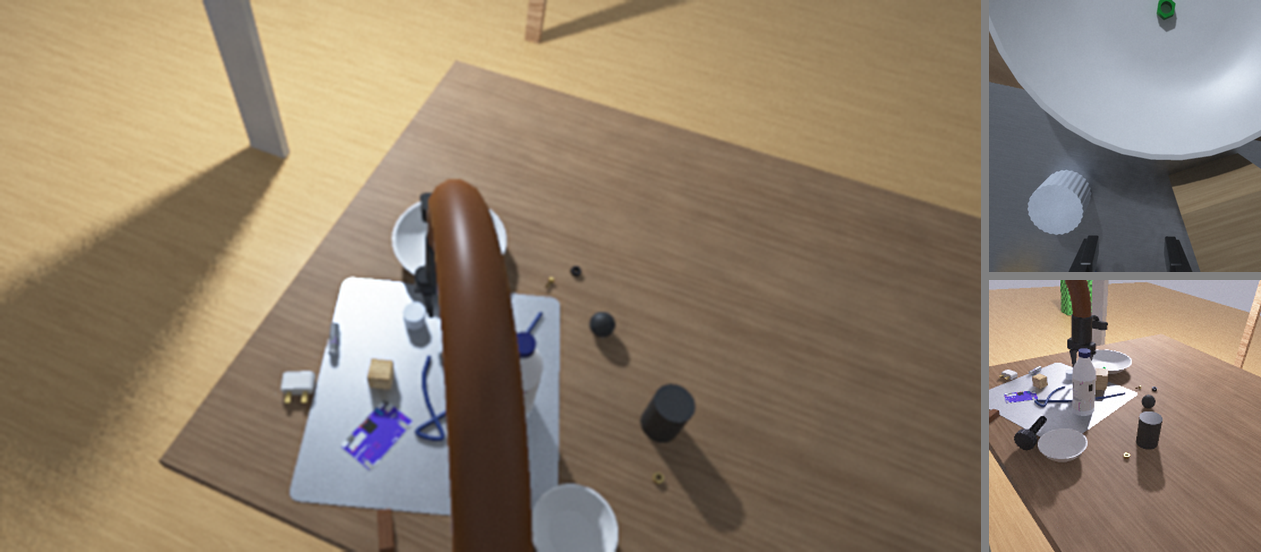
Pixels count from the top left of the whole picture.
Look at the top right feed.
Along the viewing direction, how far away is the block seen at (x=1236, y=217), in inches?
4.3 inches

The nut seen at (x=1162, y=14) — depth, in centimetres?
12.9 centimetres

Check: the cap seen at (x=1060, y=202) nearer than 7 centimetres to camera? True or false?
false

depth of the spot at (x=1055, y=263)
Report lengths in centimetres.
18.0 centimetres

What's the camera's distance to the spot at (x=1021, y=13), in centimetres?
12.1 centimetres

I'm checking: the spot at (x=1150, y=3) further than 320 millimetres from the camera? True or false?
false

